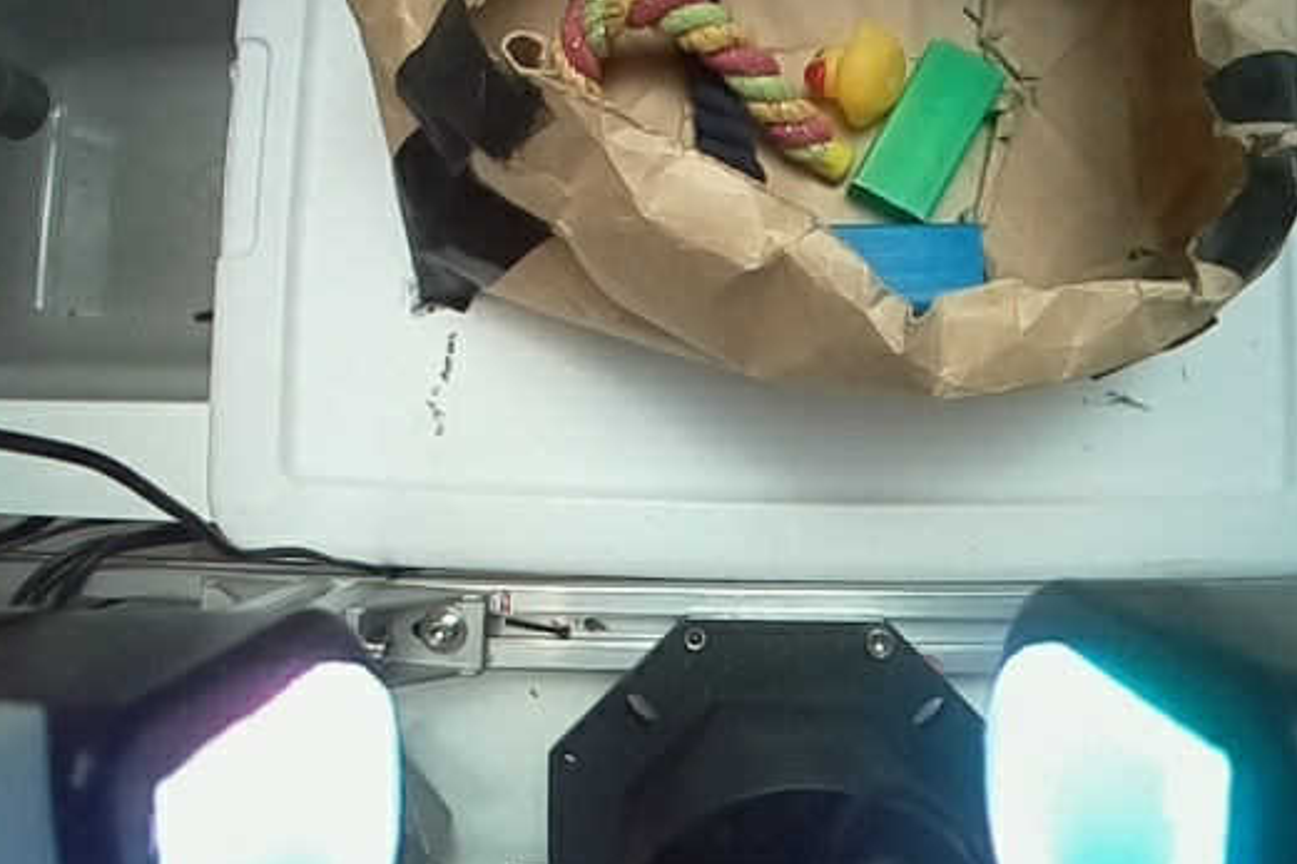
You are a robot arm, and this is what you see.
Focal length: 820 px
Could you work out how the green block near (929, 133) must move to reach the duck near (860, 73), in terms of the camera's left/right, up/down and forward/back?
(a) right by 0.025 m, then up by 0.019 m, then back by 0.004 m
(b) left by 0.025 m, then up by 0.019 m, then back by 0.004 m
(b) left by 0.025 m, then up by 0.019 m, then back by 0.004 m
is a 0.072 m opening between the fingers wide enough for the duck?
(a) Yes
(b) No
(a) Yes
